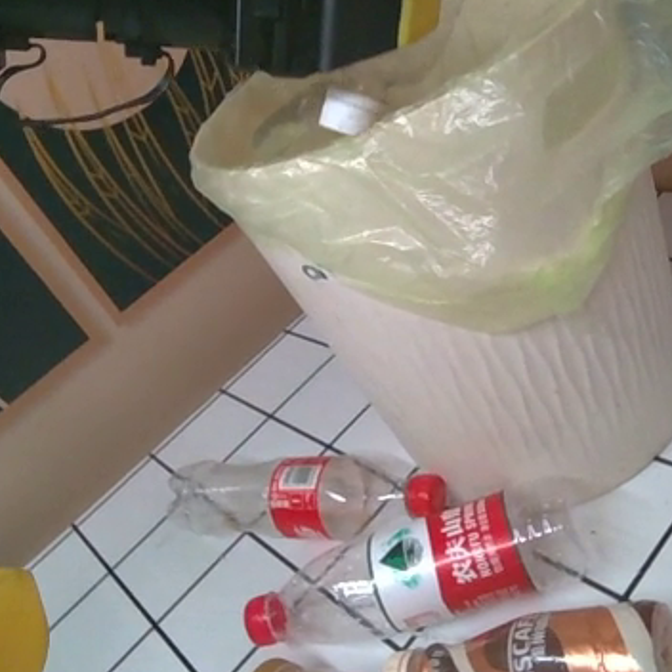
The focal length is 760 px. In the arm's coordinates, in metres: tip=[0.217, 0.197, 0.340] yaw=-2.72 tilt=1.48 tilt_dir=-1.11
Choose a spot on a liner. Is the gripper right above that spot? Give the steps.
Liner: at (524, 147)
Spot straight below the gripper: below the image
Gap right in the image: about 0.046 m
Gap up in the image: about 0.256 m
Image right, in the arm's axes = (cos(yaw), sin(yaw)) = (cos(-2.72), sin(-2.72)) = (-0.912, -0.409)
Image up, in the arm's axes = (-sin(yaw), cos(yaw)) = (0.409, -0.912)
Move = gap right * image right + gap up * image up = 0.046 * (-0.912, -0.409) + 0.256 * (0.409, -0.912) = (0.063, -0.252) m
Target = tip + move = (0.217, 0.197) + (0.063, -0.252) = (0.280, -0.055) m
Distance to move = sqrt(0.063^2 + (-0.252)^2) = 0.260 m
Lined up (within 0.02 m)? 0.260 >= 0.02, so no
